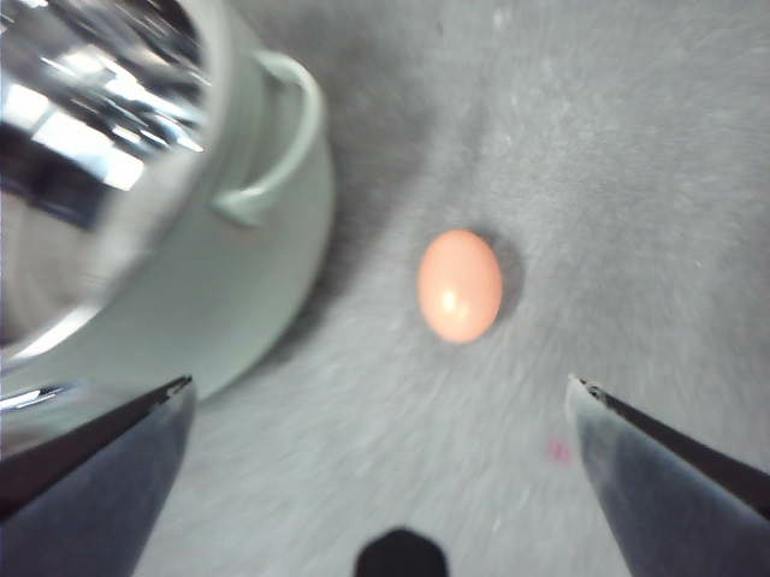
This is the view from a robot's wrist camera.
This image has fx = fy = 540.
Query: If you ran np.flipud on the photo, which side would the lid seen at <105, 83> appear on, left or right?
Result: Left
Query: With 12 o'clock as straight ahead, which is closer to the direction of the lid for a viewer in front of the camera looking back at it: 3 o'clock or 9 o'clock?
Result: 3 o'clock
Query: If a gradient fades the image to black at its top edge, which of the egg seen at <461, 277> or the lid would be dimmed more?
Result: The lid
